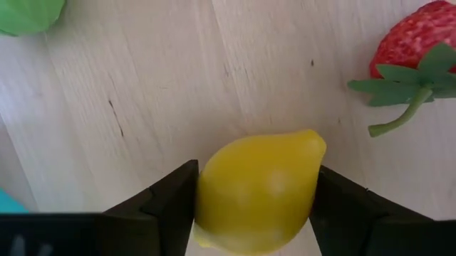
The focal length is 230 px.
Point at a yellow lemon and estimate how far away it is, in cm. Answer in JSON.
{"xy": [257, 188], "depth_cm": 7.3}
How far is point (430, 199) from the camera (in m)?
0.089
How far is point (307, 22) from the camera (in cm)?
9.1
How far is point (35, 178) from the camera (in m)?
0.131
